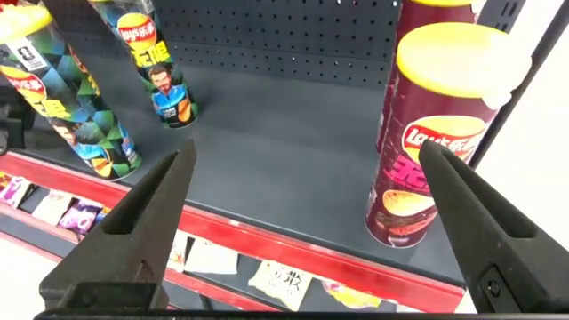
**Question:** whats closer to the camera the maroon can at (436, 133) or point (355, 64)
Reply in plain English.
**Answer:** The closer one is the maroon can at (436, 133).

**Question:** whats closer to the camera point (101, 52) or point (509, 223)
Reply in plain English.
**Answer:** The closer one is point (509, 223).

**Question:** whats closer to the camera point (331, 57) or point (321, 146)
Reply in plain English.
**Answer:** The closer one is point (321, 146).

**Question:** whats closer to the camera point (419, 206) or point (239, 150)
Reply in plain English.
**Answer:** The closer one is point (419, 206).

**Question:** From point (355, 64), how far is the maroon can at (436, 133)? Reply in plain English.
**Answer:** It comes to 33.2 cm.

**Question:** Quick check: how far is point (509, 223) from point (321, 146)? Reply in plain English.
**Answer:** Approximately 32.7 cm.

